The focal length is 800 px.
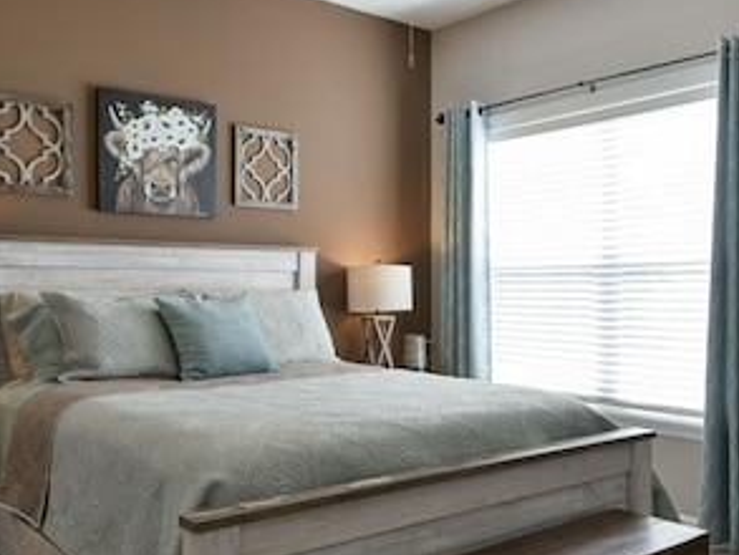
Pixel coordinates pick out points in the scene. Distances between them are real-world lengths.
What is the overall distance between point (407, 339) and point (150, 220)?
5.34 feet

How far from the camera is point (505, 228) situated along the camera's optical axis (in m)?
4.73

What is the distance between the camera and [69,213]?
388cm

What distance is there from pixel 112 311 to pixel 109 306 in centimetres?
4

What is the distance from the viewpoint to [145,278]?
3.95m

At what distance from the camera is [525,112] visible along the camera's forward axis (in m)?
4.53

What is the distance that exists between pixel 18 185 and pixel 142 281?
67 cm

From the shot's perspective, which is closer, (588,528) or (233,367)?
(588,528)

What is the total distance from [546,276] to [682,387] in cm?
105

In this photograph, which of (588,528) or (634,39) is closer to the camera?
(588,528)

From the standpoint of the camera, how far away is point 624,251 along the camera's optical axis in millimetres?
4010

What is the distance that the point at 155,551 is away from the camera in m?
1.94

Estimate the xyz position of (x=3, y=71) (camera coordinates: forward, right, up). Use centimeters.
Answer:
(371, -160, 90)

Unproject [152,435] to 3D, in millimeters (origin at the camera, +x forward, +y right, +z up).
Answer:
(2191, -574, -424)

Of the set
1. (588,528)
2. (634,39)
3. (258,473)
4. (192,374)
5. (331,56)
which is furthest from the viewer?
(331,56)

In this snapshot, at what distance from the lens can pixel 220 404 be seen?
8.42 feet

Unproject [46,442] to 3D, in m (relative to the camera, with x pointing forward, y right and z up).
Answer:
(2.72, -1.05, -0.55)

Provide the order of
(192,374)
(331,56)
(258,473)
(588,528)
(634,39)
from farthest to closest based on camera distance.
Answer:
(331,56)
(634,39)
(192,374)
(588,528)
(258,473)

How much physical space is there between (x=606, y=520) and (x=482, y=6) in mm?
3369

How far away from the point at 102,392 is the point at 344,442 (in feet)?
4.00

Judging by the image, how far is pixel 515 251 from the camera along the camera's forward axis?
466 centimetres

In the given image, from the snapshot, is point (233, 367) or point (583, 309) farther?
point (583, 309)

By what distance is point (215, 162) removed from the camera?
4306 millimetres
